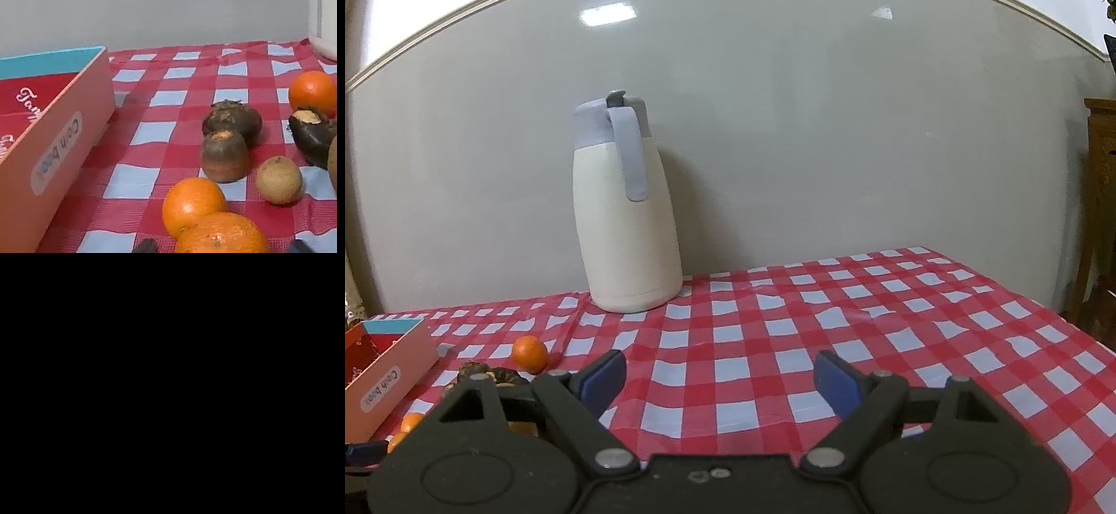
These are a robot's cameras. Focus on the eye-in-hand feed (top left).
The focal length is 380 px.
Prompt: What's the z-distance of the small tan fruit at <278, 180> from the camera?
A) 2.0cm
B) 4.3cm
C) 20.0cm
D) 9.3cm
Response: C

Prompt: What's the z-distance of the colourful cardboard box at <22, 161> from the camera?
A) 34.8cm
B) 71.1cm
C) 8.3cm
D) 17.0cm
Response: D

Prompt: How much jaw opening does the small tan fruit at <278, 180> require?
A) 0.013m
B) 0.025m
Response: B

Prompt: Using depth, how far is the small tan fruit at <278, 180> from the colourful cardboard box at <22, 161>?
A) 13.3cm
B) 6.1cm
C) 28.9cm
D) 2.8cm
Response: A

